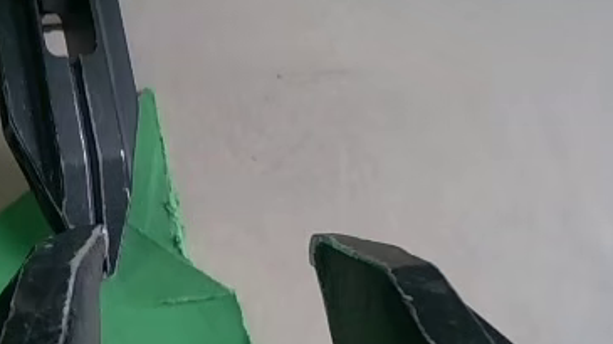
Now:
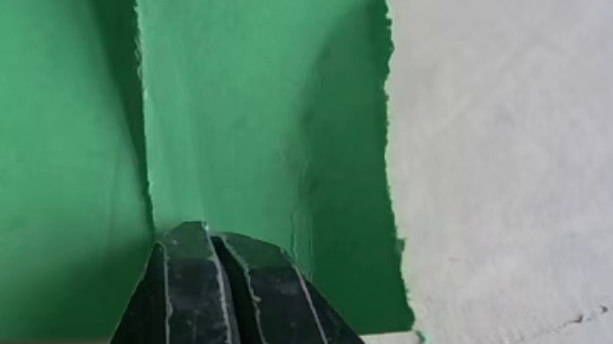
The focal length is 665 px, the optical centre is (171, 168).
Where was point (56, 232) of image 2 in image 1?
out of view
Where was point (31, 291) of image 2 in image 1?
out of view
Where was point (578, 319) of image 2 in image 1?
out of view
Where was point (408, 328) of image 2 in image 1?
out of view
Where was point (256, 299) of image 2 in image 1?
on the gripper
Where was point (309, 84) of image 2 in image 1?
out of view
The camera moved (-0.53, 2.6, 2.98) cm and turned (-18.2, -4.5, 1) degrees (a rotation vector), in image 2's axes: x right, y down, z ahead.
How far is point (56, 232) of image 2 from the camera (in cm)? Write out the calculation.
In image 1: out of view, so can't triangulate
Depth by eye ~ 10.8 cm
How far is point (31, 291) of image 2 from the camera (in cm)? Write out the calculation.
In image 1: out of view, so can't triangulate
Depth by eye ~ 10.5 cm
